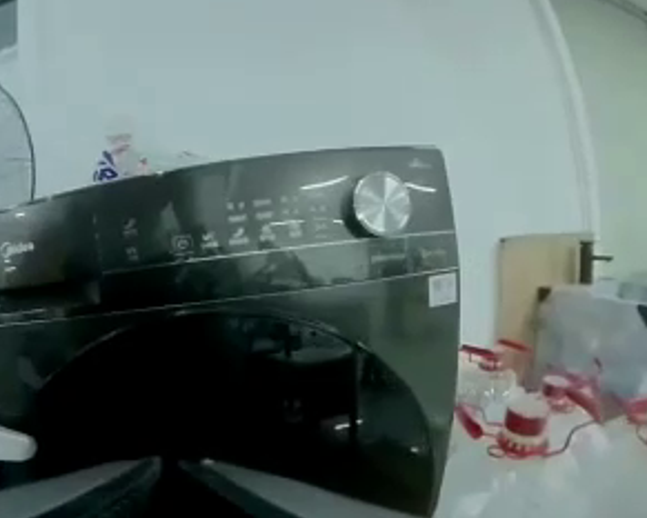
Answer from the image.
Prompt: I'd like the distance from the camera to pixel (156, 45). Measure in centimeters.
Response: ~96.5 cm

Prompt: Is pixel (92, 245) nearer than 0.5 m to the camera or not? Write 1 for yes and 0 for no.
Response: 1

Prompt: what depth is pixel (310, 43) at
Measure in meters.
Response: ~1.116 m

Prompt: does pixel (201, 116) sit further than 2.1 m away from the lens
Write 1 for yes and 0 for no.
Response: 0

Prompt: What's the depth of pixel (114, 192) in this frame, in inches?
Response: ~10.6 in

